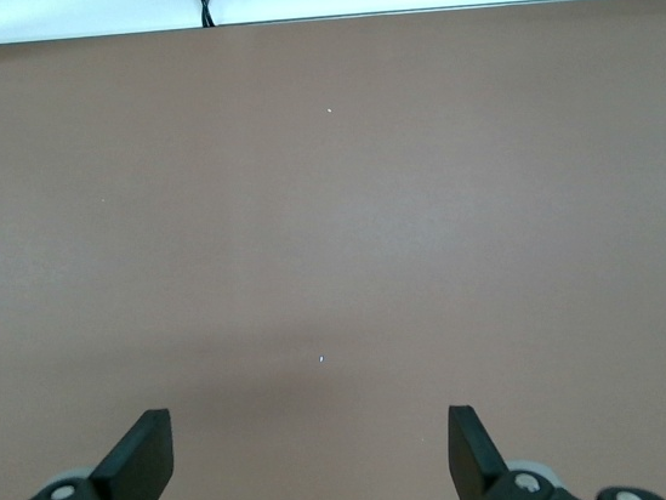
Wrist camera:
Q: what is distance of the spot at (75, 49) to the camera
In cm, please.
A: 66.9 centimetres
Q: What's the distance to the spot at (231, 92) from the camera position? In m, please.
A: 0.661 metres
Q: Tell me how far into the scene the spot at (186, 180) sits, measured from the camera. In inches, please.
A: 25.9 inches
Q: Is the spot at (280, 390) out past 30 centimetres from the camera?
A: yes
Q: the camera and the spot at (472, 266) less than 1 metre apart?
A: yes
